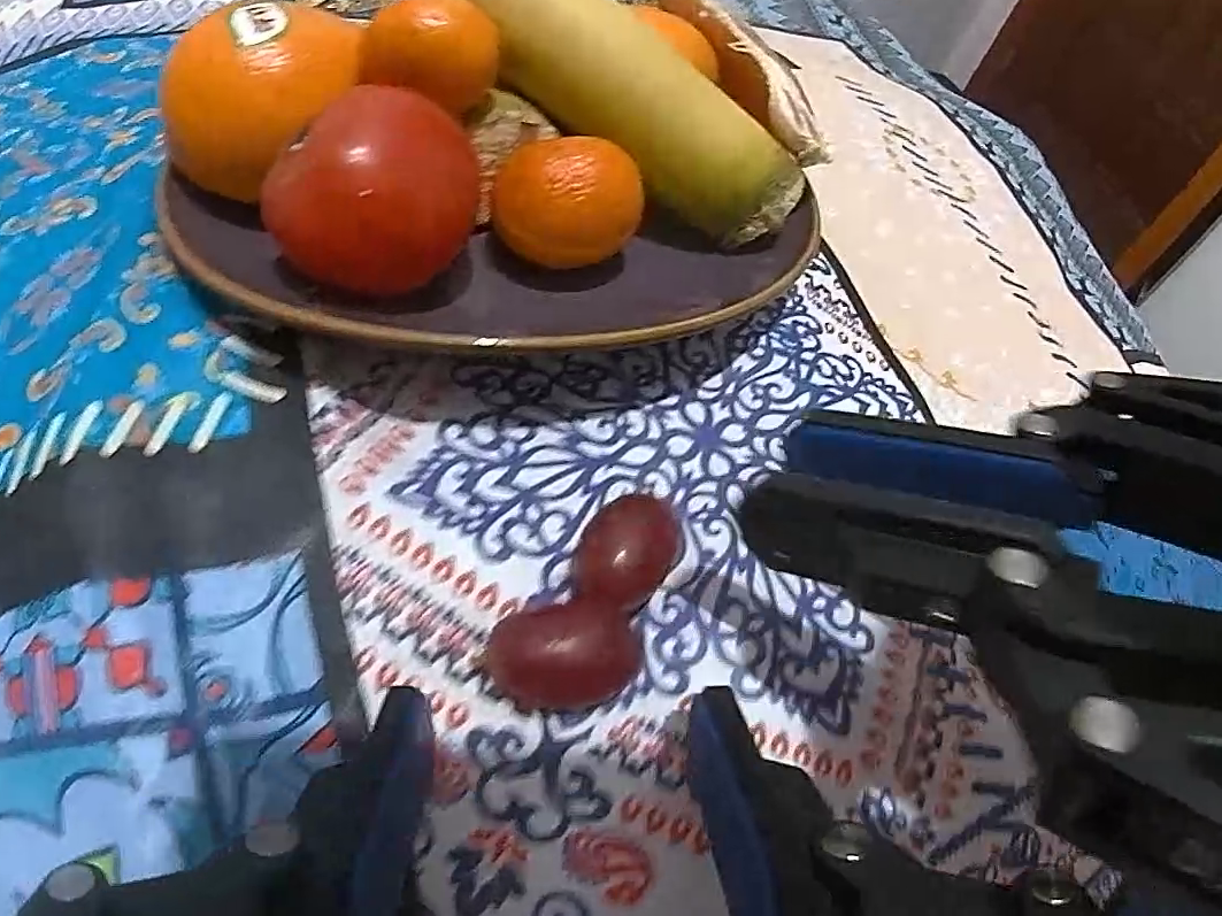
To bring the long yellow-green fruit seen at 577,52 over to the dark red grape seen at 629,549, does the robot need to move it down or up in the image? down
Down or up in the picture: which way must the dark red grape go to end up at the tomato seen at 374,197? up
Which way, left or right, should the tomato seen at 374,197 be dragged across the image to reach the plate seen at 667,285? right
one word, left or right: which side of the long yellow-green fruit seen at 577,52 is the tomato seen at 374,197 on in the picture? left
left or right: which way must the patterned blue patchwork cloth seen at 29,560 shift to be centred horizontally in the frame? right
